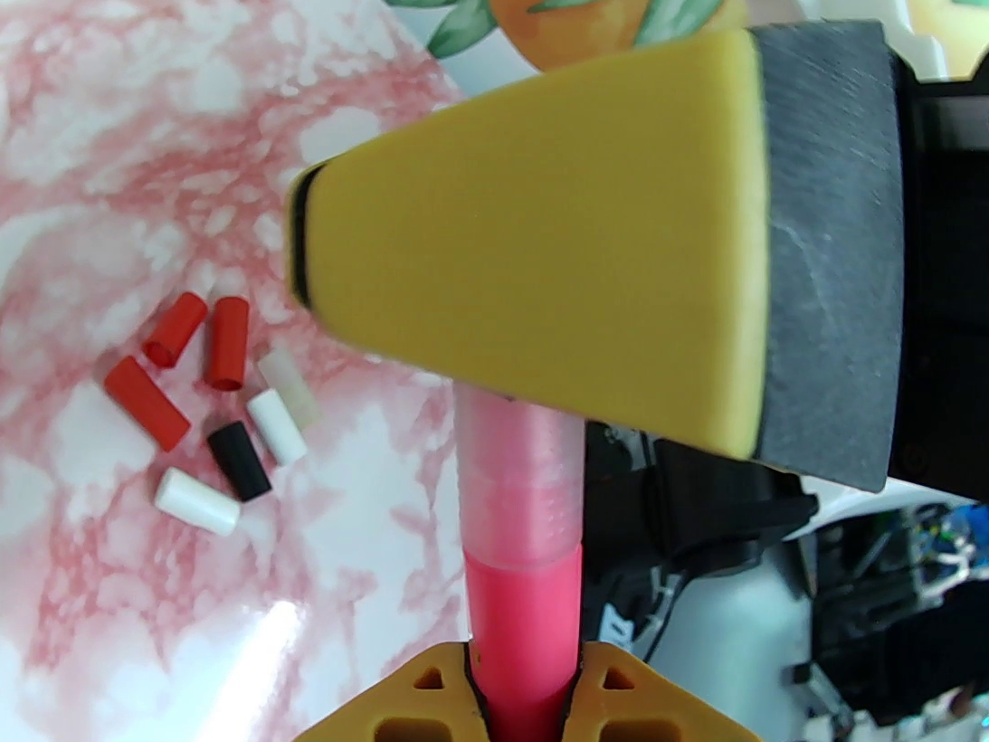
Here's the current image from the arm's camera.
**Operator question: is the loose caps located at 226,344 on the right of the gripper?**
No.

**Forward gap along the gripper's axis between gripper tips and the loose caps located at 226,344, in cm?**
15.2

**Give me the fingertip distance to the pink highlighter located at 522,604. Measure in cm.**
3.0

